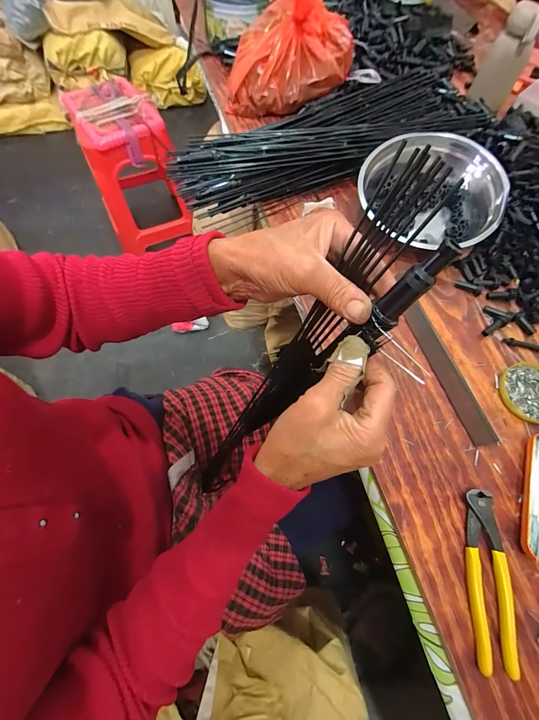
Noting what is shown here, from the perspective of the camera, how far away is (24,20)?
5.333ft

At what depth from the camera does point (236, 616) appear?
0.365 m

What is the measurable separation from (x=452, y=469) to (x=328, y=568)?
2.593ft

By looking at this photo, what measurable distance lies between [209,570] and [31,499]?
135 mm

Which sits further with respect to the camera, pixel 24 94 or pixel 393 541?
pixel 24 94

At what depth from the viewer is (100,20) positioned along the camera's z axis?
1.699 metres

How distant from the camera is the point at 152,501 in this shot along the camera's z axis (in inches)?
14.22

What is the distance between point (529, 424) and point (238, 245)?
0.429m

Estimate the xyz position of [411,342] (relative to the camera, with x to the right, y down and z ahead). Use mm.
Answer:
(208, -23, 420)

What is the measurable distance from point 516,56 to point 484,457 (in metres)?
0.788

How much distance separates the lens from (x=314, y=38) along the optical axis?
24.10 inches

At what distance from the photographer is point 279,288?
226mm

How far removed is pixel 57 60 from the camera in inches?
67.16

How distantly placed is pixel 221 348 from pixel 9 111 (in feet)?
6.373

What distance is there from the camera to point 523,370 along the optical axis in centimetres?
39.0

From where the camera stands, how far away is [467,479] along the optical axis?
0.338 metres

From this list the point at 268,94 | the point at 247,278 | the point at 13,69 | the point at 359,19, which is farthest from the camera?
the point at 13,69

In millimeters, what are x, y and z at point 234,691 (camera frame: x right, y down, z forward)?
(-59, 580, 484)

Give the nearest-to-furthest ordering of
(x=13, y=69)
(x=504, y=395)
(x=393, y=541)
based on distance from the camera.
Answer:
1. (x=393, y=541)
2. (x=504, y=395)
3. (x=13, y=69)

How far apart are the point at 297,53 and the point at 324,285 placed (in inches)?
26.97

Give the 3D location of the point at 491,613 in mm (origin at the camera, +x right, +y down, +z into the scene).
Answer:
(233, 267, 281)

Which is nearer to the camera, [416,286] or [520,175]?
[416,286]

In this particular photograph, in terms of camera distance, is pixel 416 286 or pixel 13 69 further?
pixel 13 69
